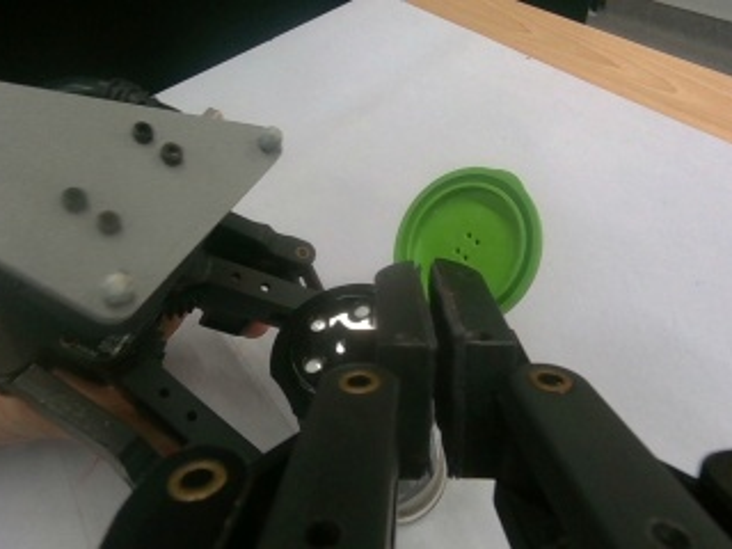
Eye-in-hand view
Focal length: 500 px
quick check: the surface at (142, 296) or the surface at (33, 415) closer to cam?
The nearer one is the surface at (142, 296).

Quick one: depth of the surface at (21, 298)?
12.8 centimetres or so.

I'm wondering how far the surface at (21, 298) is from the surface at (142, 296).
About 5.7 centimetres, straight-line.

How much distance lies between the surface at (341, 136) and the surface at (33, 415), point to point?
It comes to 25.1 centimetres.

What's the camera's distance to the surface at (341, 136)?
34.7 centimetres or so.

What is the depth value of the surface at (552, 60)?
Roughly 39.9 centimetres.

